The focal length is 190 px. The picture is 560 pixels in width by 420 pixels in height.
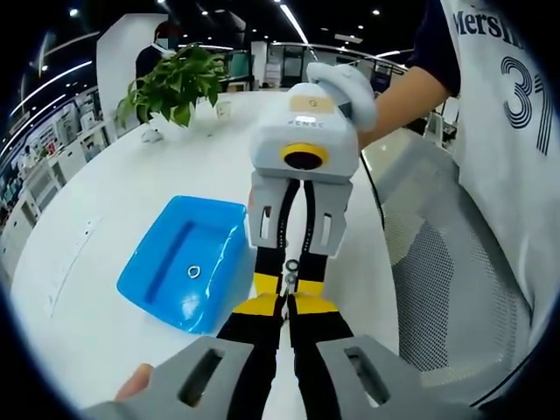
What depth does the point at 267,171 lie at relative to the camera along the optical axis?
5.45 inches

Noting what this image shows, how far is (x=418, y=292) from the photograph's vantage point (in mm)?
208

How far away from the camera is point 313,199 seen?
152 mm

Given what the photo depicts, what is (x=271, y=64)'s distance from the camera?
4810 mm

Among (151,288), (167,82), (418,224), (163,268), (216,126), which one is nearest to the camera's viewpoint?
(151,288)

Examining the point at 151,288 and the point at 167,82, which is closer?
the point at 151,288

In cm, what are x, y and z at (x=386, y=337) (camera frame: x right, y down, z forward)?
(12.4, 15.2, 16.0)

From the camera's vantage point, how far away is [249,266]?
234 mm

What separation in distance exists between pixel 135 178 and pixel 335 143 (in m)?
0.52

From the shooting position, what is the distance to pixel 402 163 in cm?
31.5

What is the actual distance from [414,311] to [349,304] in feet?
0.40

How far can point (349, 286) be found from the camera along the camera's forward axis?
0.22 meters

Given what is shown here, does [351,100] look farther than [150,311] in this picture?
No

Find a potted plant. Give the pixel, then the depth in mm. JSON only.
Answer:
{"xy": [176, 83], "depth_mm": 348}

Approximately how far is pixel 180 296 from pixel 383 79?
6.67 metres

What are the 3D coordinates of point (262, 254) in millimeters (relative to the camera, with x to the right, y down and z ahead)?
(-17, 35, 147)

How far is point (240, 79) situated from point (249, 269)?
1820mm

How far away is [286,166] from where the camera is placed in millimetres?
122
